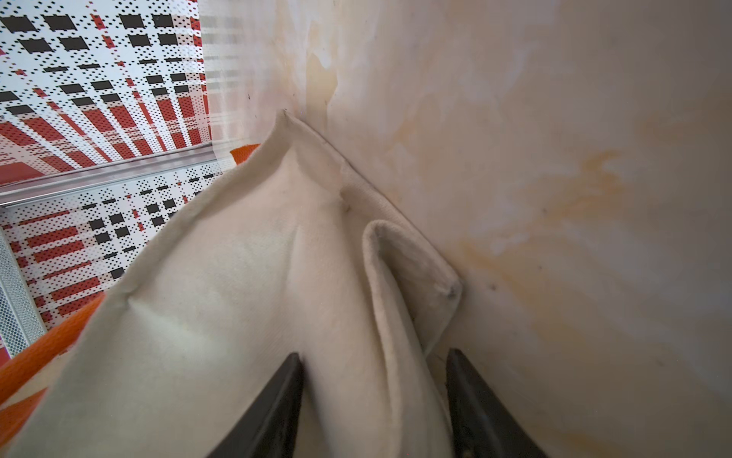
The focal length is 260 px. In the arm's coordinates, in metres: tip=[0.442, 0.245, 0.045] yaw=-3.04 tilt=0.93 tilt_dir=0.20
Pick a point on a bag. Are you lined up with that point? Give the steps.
Bag: pixel (380, 317)
Spot straight below the gripper: (369, 372)
Gap right in the picture ≈ 0.000 m
Gap up in the picture ≈ 0.024 m
Picture right, in the arm's axes = (cos(yaw), sin(yaw)) = (cos(-3.04), sin(-3.04)) = (-0.995, -0.101)
Picture up, in the arm's axes = (-sin(yaw), cos(yaw)) = (0.101, -0.995)
Move = gap right × picture right + gap up × picture up = 0.000 × (-0.995, -0.101) + 0.024 × (0.101, -0.995) = (0.002, -0.024) m
Goal = tip + move = (0.442, 0.245) + (0.002, -0.024) = (0.444, 0.221) m
Distance to move = √(0.002² + (-0.024)²) = 0.024 m
Lined up (within 0.02 m)? 0.024 ≥ 0.02, so no
